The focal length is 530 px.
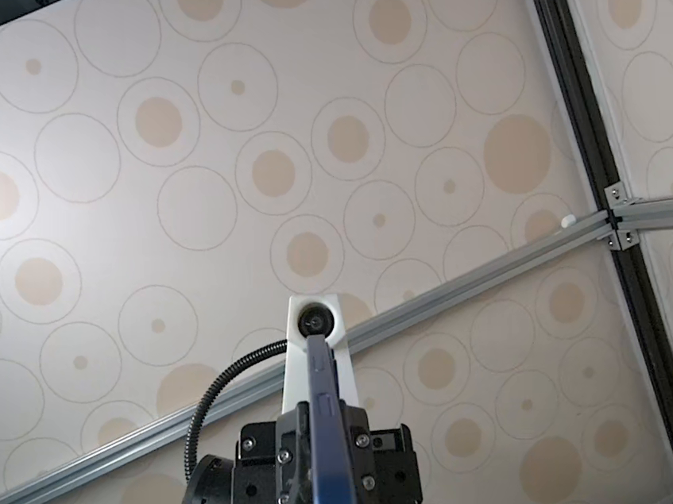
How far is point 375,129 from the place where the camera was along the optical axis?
76.7 cm

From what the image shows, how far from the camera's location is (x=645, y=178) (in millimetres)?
728

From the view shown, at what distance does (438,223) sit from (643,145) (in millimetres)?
282

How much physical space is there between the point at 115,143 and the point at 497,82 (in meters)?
0.53

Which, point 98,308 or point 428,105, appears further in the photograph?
point 428,105

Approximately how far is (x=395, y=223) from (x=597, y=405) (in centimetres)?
42.4

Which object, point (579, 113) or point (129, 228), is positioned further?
point (579, 113)

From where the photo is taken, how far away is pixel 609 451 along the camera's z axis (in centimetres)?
80.9

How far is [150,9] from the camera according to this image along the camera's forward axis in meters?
0.74

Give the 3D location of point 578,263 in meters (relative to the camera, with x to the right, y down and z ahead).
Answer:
(0.368, 0.020, 0.800)

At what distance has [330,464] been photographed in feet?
0.35

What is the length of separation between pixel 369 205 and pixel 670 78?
1.268 feet

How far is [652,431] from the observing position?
0.82 metres

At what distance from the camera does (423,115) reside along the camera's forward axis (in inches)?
30.53

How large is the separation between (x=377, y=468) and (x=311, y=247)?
19.38 inches

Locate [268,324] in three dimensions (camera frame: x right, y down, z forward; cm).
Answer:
(-9.4, 9.9, 74.7)

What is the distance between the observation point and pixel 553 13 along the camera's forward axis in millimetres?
771

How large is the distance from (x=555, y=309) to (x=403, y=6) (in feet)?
1.51

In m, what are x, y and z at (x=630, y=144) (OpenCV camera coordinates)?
(0.402, -0.132, 0.738)

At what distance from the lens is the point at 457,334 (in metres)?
0.78
